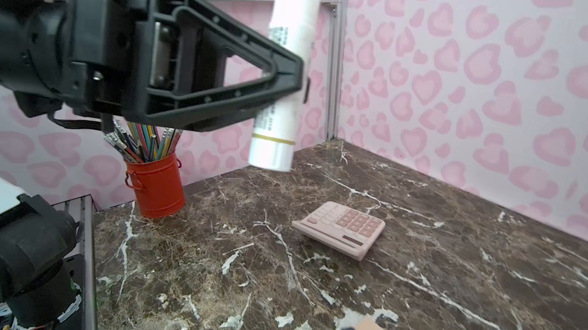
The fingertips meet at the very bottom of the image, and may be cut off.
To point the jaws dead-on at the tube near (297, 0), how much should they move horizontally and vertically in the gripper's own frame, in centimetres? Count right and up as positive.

[+1, +10]

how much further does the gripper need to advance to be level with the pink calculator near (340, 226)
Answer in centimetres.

31

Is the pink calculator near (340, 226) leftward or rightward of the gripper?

right

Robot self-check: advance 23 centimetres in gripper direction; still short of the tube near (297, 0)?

No.

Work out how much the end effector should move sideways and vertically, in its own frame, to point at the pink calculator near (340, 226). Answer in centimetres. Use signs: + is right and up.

[+11, -20]

